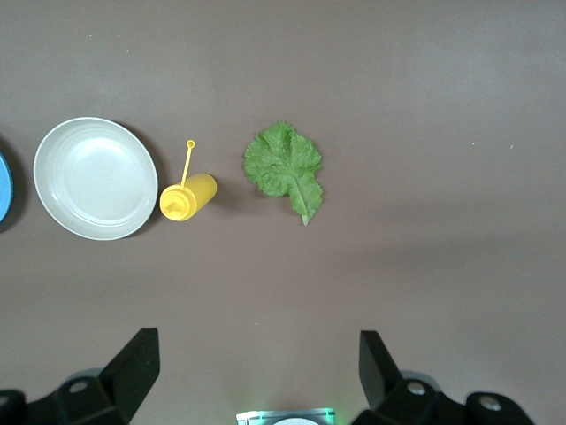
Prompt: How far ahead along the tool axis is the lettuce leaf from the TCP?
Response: Roughly 40.2 centimetres

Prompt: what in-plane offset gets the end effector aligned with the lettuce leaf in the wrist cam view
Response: 0.9 centimetres right / 10.1 centimetres up

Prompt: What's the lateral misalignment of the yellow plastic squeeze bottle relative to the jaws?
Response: 11.5 centimetres left

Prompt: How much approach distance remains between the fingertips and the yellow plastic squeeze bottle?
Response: Roughly 27.0 centimetres

